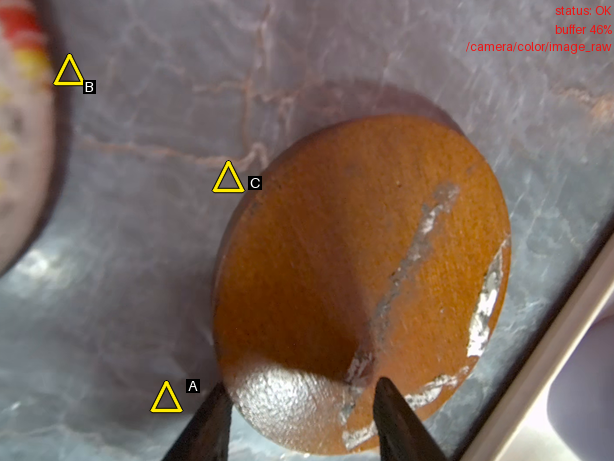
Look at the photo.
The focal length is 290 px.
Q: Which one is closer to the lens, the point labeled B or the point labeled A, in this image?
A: point labeled B
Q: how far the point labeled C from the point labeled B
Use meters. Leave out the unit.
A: 0.041
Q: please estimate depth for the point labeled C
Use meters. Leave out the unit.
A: 0.081
